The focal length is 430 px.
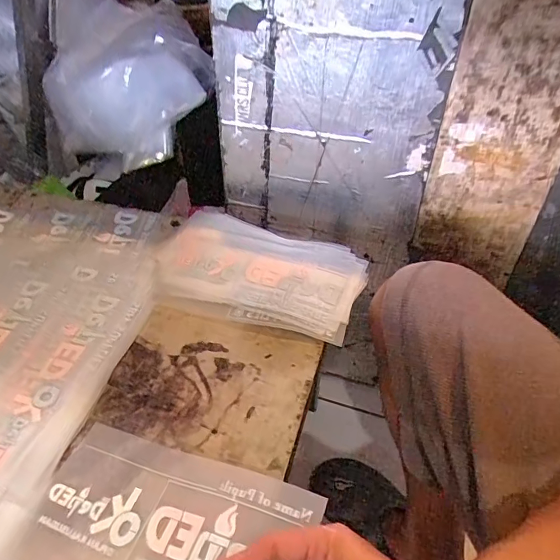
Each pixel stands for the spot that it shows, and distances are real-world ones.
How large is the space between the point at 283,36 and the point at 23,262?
1.486 feet

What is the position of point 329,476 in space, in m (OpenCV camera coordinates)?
(0.082, 0.325, 0.706)

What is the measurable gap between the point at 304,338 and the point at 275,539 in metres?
0.22

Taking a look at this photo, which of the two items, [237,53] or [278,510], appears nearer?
[278,510]

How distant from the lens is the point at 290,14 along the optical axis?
498 millimetres

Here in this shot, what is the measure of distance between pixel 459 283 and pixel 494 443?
15.0cm

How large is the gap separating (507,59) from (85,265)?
0.58 meters

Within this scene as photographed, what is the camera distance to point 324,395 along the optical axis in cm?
86.8

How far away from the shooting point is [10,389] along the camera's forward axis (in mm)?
450

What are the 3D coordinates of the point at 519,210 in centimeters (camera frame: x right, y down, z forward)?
(33.0, -9.5, 58.6)

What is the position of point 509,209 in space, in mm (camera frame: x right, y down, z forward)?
(317, -98, 590)

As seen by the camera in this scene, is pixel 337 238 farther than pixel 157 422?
Yes

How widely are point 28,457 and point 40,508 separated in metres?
0.05

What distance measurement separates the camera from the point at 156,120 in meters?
0.95

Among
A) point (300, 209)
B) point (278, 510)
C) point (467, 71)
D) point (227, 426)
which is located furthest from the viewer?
point (300, 209)

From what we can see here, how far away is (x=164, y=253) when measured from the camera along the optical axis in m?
0.59

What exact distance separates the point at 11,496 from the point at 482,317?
456 mm

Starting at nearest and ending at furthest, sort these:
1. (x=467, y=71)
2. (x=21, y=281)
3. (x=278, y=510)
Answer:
(x=278, y=510) → (x=467, y=71) → (x=21, y=281)

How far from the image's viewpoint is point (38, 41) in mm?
1131

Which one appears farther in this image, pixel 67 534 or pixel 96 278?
pixel 96 278

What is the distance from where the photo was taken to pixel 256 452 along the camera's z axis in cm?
38.9

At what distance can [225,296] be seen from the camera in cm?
52.2

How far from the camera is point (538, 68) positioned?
1.593 feet
